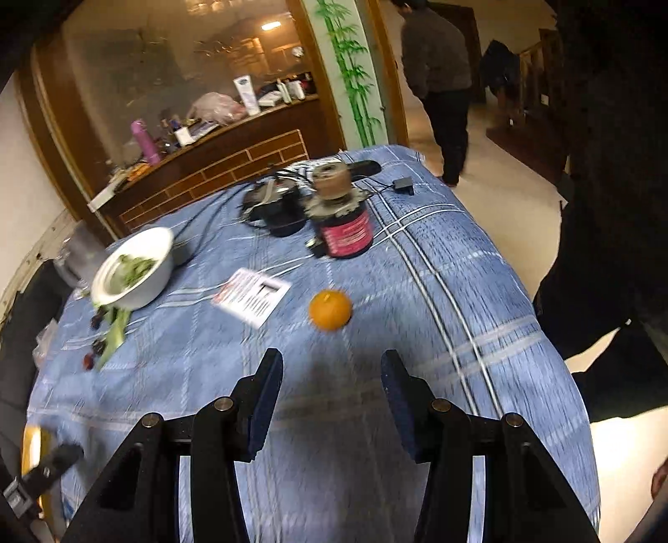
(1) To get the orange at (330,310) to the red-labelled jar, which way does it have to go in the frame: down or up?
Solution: up
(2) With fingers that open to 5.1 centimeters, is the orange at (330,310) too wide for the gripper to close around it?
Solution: no
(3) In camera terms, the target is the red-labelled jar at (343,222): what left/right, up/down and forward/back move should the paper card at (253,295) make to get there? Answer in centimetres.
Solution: right 9 centimeters, up 7 centimeters, back 3 centimeters
